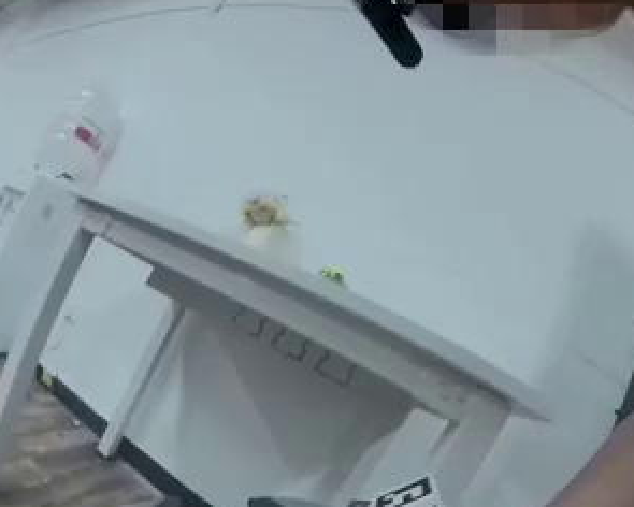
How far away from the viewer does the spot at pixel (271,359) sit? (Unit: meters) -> 0.954 meters.
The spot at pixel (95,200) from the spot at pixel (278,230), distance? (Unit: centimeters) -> 66.5 centimeters.
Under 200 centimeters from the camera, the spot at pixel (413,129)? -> Yes.
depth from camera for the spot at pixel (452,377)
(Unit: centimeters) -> 38.7 centimeters.
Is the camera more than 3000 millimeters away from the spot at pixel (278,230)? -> No.
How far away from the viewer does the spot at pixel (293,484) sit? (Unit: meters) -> 0.811 meters.
